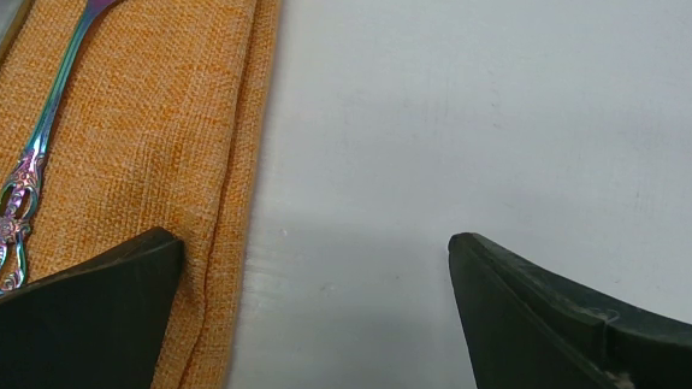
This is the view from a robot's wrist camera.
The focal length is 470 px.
| forward gap from the jaw tips along the tool axis to the spoon at (x=59, y=81) | 4 centimeters |
| the spoon at (x=59, y=81) sideways correction | left 8 centimeters |
